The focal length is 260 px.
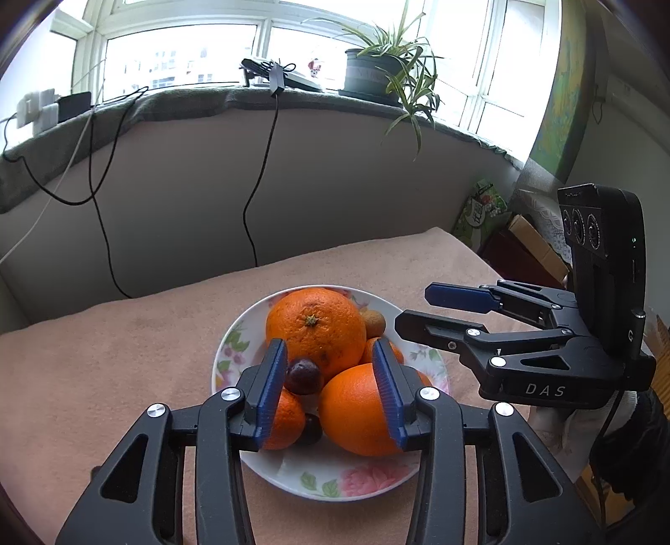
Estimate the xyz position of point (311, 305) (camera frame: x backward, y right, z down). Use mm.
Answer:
(-173, -13, 18)

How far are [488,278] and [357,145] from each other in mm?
318

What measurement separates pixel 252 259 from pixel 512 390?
42.8 centimetres

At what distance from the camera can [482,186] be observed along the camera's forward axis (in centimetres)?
68.4

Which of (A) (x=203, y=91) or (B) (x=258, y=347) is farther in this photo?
(A) (x=203, y=91)

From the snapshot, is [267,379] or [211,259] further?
[211,259]

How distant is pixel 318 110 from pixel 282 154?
0.298ft

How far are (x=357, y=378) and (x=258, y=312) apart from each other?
10.2cm

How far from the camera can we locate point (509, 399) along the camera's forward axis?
0.083 meters

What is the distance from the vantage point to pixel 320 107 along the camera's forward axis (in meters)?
0.332

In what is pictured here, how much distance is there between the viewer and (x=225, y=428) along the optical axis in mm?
60

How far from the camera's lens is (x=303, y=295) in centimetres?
18.2

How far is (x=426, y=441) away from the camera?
0.063 meters

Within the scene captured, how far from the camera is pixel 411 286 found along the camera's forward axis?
310mm

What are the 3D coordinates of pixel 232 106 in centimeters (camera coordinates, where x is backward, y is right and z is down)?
(-26.3, -12.7, -22.4)

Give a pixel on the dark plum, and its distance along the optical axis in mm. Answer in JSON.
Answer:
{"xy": [302, 375], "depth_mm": 144}

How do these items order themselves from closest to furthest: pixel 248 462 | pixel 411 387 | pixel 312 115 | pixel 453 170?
pixel 411 387, pixel 248 462, pixel 312 115, pixel 453 170

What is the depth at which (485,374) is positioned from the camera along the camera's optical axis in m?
0.089
